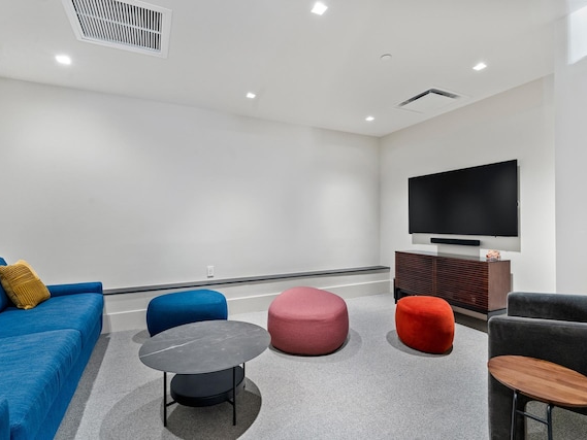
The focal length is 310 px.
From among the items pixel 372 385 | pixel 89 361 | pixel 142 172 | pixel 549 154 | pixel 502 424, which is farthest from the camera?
pixel 142 172

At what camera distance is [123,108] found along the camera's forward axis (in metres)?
3.64

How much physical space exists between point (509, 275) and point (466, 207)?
0.92 m

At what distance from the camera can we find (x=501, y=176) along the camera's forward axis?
3518 millimetres

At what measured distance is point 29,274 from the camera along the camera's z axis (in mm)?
2697

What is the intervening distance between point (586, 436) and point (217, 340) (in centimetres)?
222

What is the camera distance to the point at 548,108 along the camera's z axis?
3169 millimetres

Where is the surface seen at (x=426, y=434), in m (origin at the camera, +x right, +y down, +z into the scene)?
(0.76, 1.22, 1.75)

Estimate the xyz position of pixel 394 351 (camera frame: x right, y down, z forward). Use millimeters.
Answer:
(936, 1223, 2852)

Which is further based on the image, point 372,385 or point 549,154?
point 549,154

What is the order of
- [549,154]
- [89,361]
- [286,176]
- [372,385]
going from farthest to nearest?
[286,176] → [549,154] → [89,361] → [372,385]

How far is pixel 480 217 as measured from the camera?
3.73 meters

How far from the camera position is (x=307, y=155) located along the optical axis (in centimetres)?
479

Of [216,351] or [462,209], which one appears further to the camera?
[462,209]

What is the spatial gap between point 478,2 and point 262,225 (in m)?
3.28

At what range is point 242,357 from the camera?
1.83m

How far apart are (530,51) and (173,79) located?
3345 millimetres

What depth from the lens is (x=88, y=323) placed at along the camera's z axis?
7.76 ft

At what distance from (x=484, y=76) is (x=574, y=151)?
134 centimetres

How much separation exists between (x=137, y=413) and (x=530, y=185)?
4131 millimetres

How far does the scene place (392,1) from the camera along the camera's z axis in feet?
6.80

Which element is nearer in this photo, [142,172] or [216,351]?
[216,351]

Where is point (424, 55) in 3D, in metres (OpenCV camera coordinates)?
(1.16, -1.46, 2.74)
